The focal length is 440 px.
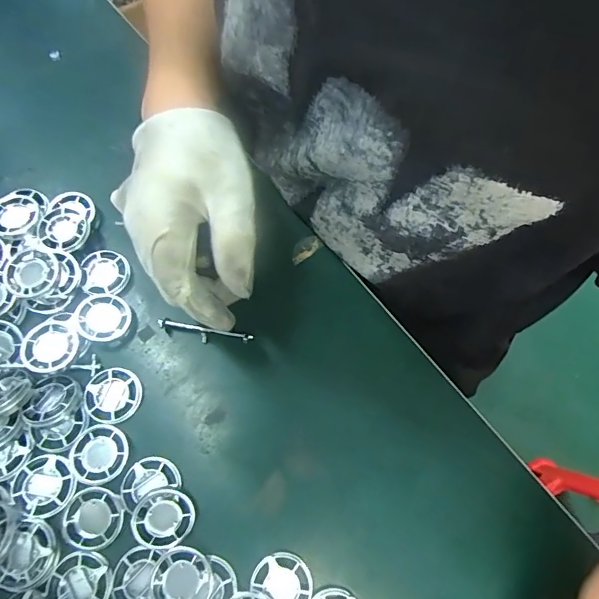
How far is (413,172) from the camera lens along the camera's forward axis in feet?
0.816

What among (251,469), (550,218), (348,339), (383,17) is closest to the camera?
(383,17)

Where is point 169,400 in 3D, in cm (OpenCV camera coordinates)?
(-9.5, 7.4, 32.5)

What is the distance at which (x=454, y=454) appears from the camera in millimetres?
327

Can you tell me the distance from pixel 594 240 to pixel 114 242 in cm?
34.5

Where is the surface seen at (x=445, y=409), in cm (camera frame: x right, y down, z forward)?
(11.1, 8.3, 33.6)

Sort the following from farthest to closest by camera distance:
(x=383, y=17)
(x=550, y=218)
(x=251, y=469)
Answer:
(x=251, y=469), (x=550, y=218), (x=383, y=17)

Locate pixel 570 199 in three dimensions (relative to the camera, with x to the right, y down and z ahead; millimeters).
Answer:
(132, -49, 216)

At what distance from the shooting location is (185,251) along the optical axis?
24.4 cm

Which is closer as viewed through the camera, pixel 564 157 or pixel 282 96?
pixel 564 157

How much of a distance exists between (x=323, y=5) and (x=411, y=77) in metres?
0.055

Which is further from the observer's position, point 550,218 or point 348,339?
point 348,339

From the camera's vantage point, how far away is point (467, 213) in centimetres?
24.9

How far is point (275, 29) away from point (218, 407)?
24.4 cm

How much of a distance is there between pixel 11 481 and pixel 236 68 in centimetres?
31.1

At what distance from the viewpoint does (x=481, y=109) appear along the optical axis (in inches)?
7.67

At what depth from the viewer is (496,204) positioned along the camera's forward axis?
23.1 centimetres

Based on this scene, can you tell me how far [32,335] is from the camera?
32.3 cm

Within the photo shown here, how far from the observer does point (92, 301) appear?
336mm

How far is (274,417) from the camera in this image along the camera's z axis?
0.326 meters

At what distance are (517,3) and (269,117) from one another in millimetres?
206

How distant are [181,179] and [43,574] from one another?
0.260 metres

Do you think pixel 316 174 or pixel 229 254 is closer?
pixel 229 254
